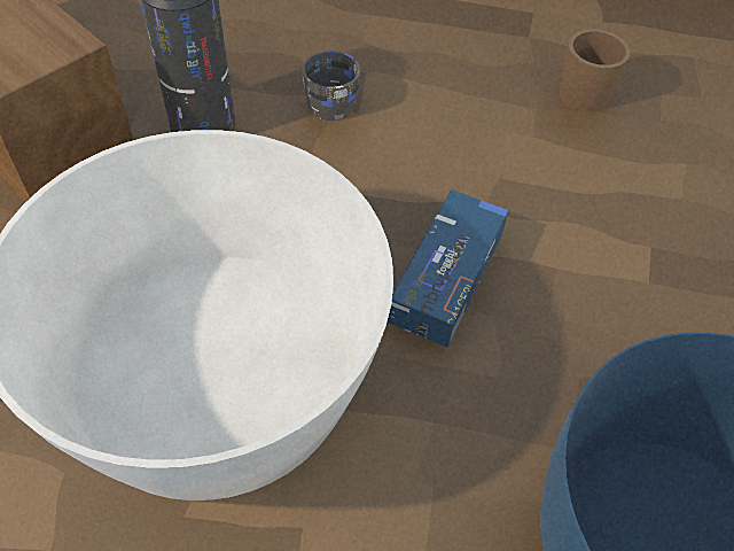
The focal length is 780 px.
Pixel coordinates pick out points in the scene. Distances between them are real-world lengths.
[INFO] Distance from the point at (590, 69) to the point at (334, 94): 0.208 meters
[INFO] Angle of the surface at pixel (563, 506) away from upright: 0 deg
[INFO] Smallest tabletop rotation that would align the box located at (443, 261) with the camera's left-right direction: 64 deg
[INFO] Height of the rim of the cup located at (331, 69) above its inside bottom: 0.036 meters
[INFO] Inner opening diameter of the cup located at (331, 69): 0.043 meters
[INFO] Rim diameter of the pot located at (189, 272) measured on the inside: 0.218 meters
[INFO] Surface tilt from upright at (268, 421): 90 deg
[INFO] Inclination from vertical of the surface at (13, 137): 0 deg
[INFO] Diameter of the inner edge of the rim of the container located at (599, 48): 0.043 meters
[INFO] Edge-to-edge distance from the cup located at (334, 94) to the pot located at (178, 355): 0.136 meters
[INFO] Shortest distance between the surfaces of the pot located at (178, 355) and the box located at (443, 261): 0.021 meters
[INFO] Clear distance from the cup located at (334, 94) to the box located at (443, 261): 0.127 meters
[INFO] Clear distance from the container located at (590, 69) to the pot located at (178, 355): 0.266 meters
